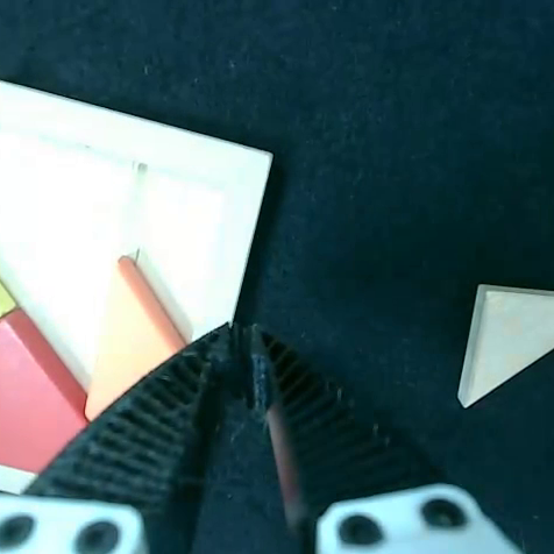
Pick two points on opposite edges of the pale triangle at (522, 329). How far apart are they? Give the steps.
Real span ~ 2.4 cm
Edges: (492, 286), (542, 358)
Span in the image = sqrt((542 - 492)**2 + (358 - 286)**2) = 88 px
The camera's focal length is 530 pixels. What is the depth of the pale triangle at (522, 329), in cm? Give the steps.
Distance = focal length * real span / span in the image = 530 * 2.4 / 88 = 14.5 cm
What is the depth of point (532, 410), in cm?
15.9
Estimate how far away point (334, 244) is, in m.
0.148
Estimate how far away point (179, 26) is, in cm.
13.5
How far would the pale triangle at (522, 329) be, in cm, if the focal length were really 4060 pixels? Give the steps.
Distance = focal length * real span / span in the image = 4060 * 2.4 / 88 = 110.7 cm
